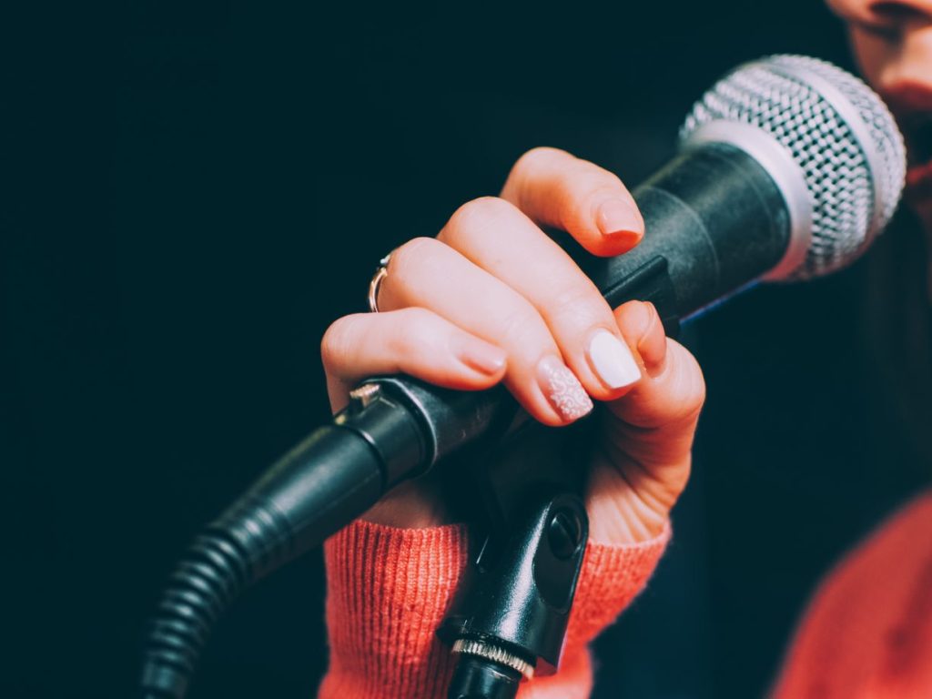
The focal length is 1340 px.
### How far off is the microphone head @ [811, 154] from whoever took this picture, in centimetres? Use a full sentence.
The microphone head @ [811, 154] appears at a camera distance of 32.1 centimeters.

### For the log: distance between the silver ring @ [378, 282] and the microphone head @ [811, 154], in centimetres? Use a full sentence.
The Euclidean distance from the silver ring @ [378, 282] to the microphone head @ [811, 154] measures 11.1 centimeters.

